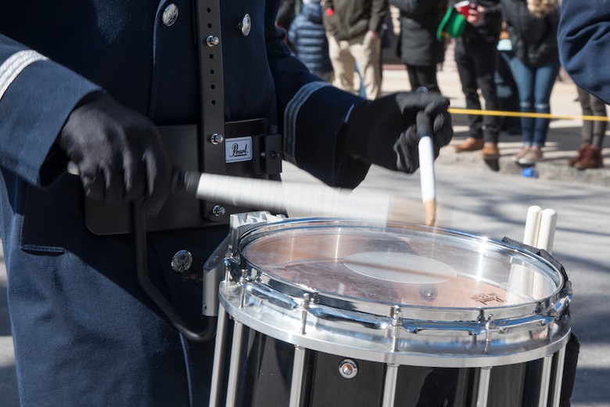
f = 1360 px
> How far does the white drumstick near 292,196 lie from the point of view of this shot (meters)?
1.56
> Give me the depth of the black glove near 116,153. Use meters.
1.45
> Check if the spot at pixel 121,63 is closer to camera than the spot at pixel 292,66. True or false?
true
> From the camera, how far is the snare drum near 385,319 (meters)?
1.47
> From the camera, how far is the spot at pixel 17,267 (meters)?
1.67
